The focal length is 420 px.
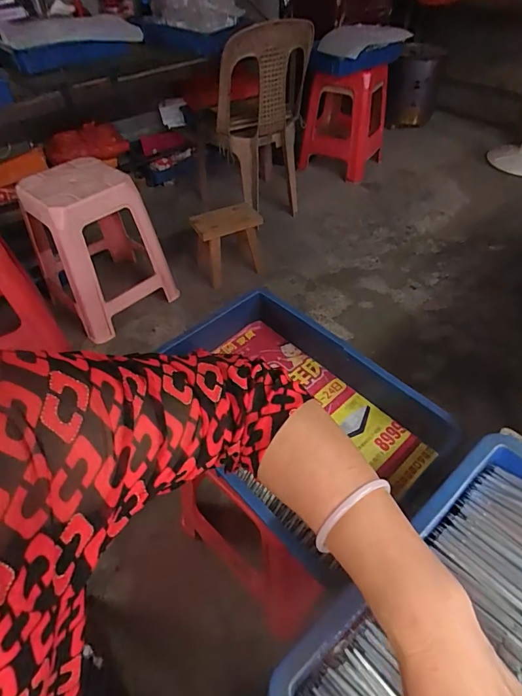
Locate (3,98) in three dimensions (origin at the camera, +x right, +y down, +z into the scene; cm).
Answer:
(-65.7, -63.7, 107.2)

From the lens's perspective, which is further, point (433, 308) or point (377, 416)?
point (433, 308)

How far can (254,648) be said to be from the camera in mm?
839

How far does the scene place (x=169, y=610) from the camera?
0.891m

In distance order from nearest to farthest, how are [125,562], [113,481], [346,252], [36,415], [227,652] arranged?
1. [36,415]
2. [113,481]
3. [227,652]
4. [125,562]
5. [346,252]

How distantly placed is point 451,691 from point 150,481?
19.7cm

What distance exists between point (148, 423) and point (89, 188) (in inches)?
43.51

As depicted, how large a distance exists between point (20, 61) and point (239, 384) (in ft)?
4.640

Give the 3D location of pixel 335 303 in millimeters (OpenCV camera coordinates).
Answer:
(265, -159, 1489)

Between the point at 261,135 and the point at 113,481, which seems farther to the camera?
the point at 261,135

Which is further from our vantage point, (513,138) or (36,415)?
(513,138)

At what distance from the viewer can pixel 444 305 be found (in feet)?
4.872

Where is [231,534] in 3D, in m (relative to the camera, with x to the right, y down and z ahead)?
(-0.073, 0.466, 1.053)

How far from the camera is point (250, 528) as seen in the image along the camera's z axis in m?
1.052

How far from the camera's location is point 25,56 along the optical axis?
1198 millimetres

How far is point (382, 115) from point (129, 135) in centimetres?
120.8

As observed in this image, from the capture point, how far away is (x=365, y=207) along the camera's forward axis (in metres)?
1.845

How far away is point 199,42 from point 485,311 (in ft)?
4.331

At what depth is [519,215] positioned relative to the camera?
1.814m

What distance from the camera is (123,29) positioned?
52.14 inches

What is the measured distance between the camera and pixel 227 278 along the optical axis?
5.317ft

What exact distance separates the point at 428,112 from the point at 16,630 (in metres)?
2.661

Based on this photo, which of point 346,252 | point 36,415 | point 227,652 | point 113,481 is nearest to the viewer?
point 36,415
